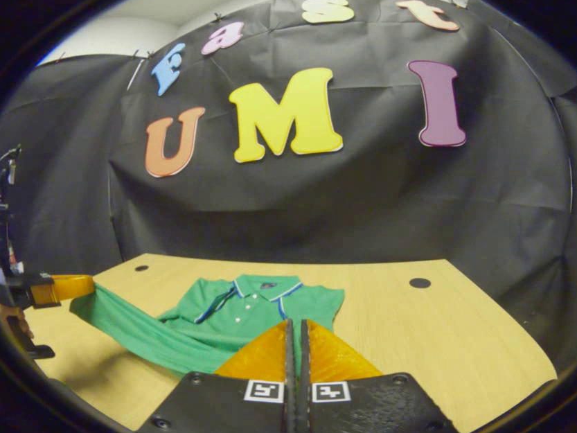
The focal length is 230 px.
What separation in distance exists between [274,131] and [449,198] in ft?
1.781

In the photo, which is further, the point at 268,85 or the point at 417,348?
the point at 268,85

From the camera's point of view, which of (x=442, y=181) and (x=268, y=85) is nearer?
(x=442, y=181)

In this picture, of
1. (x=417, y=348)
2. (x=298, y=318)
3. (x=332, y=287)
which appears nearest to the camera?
(x=417, y=348)

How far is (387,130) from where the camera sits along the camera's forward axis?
1.632 ft

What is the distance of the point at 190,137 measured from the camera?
724 millimetres

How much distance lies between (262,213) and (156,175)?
1.643 feet

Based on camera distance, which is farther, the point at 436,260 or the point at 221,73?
the point at 221,73

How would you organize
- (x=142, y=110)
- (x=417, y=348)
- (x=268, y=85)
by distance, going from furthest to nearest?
(x=142, y=110)
(x=268, y=85)
(x=417, y=348)

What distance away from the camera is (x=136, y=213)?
2.804ft

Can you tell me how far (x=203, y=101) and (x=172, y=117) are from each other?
0.167m

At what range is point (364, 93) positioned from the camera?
19.57 inches

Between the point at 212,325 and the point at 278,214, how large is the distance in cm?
40.4

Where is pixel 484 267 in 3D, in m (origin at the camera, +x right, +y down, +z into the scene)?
(0.568, 0.162, 0.438)

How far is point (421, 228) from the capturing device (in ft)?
1.760

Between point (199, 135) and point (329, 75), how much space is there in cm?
49.8

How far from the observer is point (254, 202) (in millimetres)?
672

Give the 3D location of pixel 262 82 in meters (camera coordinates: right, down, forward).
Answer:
(-0.094, -0.505, 0.605)

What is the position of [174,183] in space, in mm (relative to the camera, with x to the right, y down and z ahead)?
(-428, -145, 751)

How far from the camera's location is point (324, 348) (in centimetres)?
9.7

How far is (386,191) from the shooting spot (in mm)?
547

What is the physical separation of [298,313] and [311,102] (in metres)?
0.608

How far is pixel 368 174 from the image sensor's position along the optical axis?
1.807 ft
